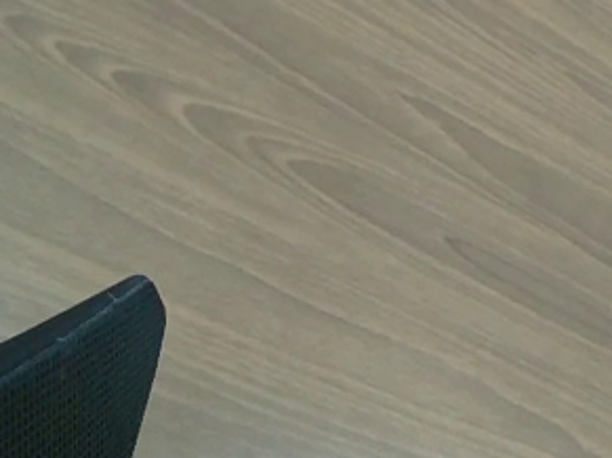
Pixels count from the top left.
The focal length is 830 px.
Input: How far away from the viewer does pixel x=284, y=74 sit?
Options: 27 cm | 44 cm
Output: 44 cm
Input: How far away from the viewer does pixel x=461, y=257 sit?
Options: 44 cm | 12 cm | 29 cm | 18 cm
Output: 44 cm
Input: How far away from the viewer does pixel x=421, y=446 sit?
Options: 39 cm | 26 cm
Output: 39 cm
